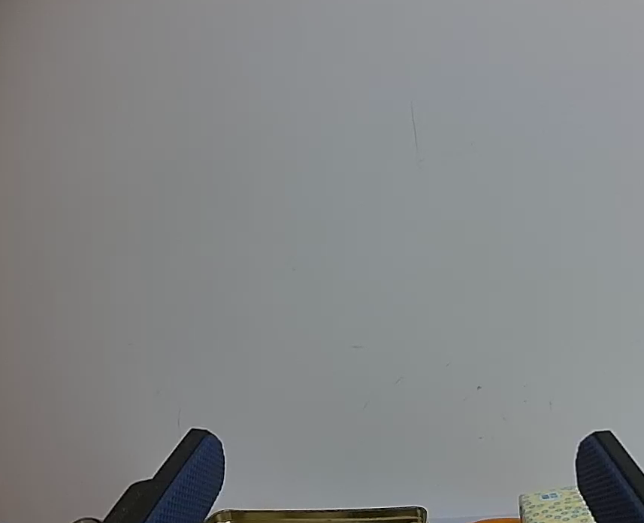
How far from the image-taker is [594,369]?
325 mm

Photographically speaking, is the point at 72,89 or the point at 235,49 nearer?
the point at 235,49

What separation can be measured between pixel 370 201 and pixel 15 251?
584 millimetres

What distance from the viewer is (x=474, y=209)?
37.4 centimetres

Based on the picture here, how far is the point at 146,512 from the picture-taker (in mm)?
72

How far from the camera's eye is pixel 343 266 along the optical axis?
0.417m

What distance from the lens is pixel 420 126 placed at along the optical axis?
0.396 metres

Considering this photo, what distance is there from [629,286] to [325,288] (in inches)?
10.47

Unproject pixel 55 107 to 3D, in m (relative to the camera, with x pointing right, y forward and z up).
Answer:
(-0.408, 0.589, 0.236)

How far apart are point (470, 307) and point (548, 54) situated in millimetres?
240

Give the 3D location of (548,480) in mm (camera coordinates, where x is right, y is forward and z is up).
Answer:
(189, 331, -187)

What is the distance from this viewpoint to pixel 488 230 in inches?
14.51

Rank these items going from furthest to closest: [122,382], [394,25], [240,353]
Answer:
[122,382], [240,353], [394,25]

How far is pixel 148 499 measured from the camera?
0.075 meters

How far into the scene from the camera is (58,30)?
597 millimetres

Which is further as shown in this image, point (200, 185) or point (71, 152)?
point (71, 152)

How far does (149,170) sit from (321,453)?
0.364m

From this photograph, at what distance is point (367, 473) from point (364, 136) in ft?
1.018

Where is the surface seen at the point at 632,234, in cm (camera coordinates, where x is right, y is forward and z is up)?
(25.1, 31.9, 2.8)

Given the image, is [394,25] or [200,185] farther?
[200,185]

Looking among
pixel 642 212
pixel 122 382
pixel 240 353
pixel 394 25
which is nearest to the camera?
pixel 642 212

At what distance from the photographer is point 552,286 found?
345mm

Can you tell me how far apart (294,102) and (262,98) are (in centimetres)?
3.8
